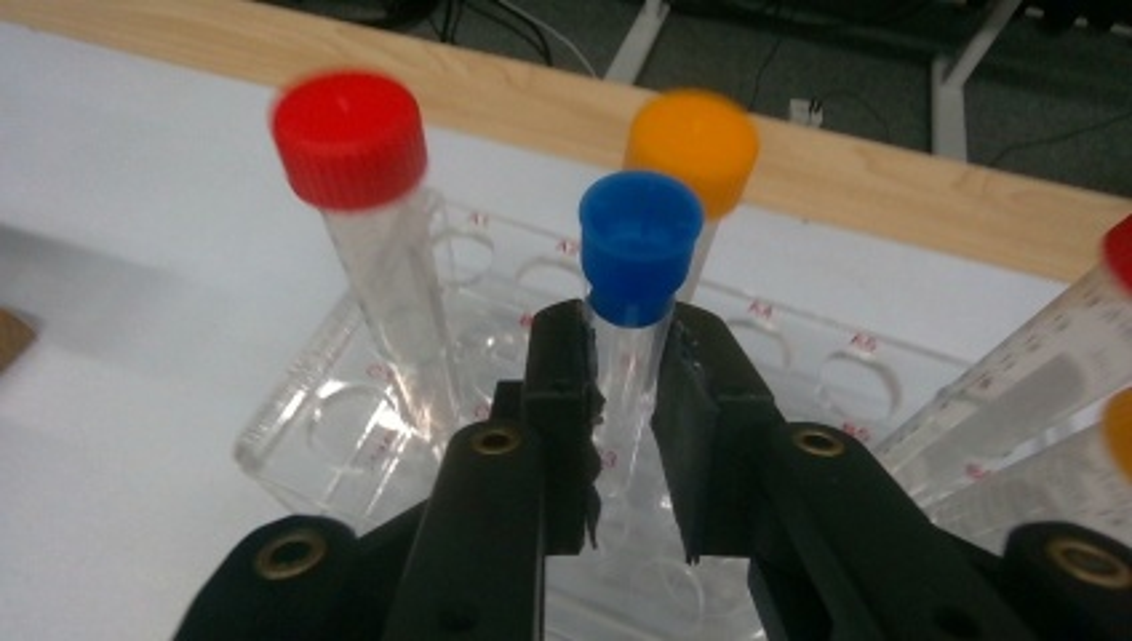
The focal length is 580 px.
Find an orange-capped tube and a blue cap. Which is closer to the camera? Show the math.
Orange-capped tube: pixel (692, 134), depth ≈ 9.1 cm
Blue cap: pixel (642, 212), depth ≈ 6.3 cm
Comparison: 6.3 < 9.1
Answer: blue cap
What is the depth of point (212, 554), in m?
0.164
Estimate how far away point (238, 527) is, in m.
0.168
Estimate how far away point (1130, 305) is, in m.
0.084
